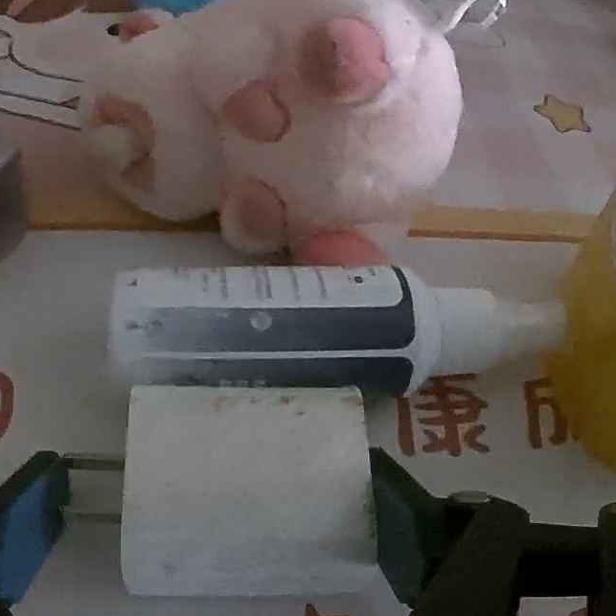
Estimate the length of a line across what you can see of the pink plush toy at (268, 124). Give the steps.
Physical span ≈ 10.2 cm
Edges: (99, 160), (461, 85)
Span in the image = √((461 - 99)² + (160 - 85)²) = 370 px
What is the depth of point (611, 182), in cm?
24.4
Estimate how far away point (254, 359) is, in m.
0.155
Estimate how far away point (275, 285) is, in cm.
16.1
